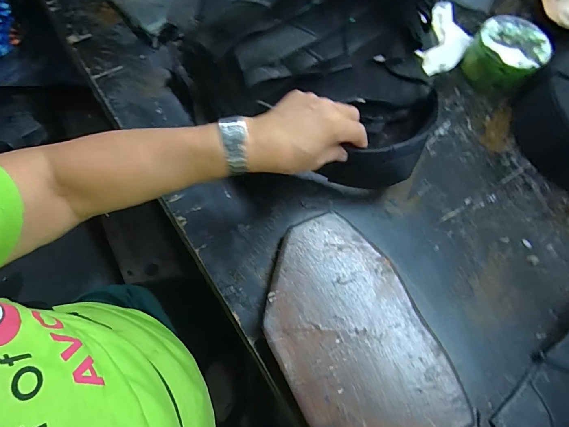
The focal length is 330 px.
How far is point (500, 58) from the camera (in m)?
0.476
